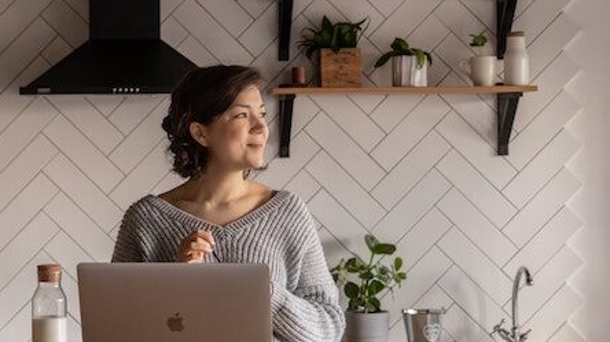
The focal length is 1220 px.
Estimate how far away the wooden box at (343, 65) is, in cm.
408.6
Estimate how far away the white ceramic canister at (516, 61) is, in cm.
409.0
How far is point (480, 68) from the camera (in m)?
4.090
